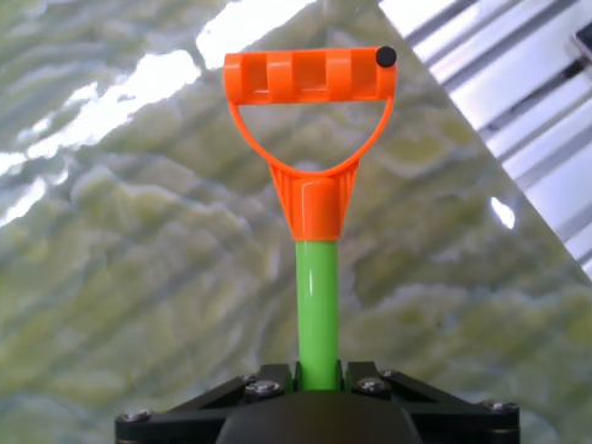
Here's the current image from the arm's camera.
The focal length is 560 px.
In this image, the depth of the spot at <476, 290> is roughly 13.5 inches.
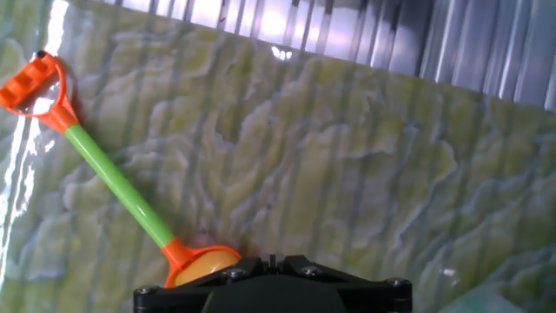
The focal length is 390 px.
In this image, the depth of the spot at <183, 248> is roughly 17.0 inches.
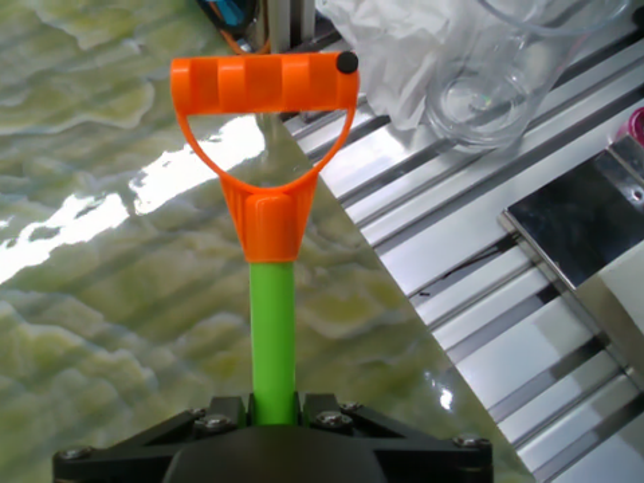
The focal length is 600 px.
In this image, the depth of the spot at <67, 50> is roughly 17.2 inches.
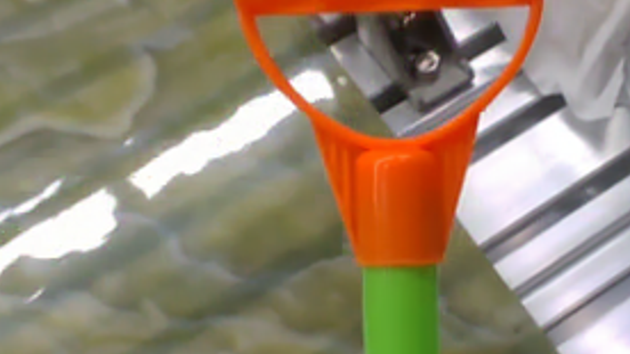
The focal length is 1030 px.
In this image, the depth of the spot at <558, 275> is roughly 15.1 inches.
